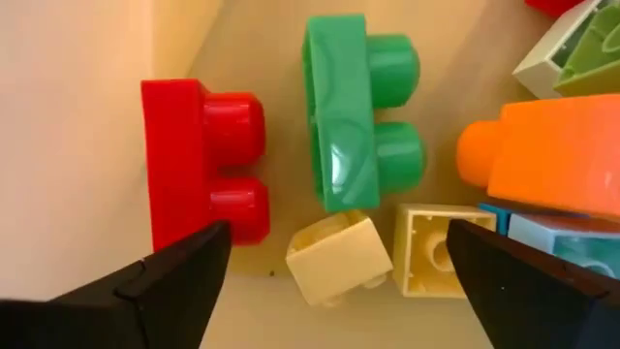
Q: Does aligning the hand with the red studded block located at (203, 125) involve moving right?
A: No
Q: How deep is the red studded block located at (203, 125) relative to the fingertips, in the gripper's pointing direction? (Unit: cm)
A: 1.2
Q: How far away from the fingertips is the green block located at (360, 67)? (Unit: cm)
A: 5.6
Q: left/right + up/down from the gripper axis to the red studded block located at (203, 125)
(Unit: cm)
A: 4.8 left and 3.5 up
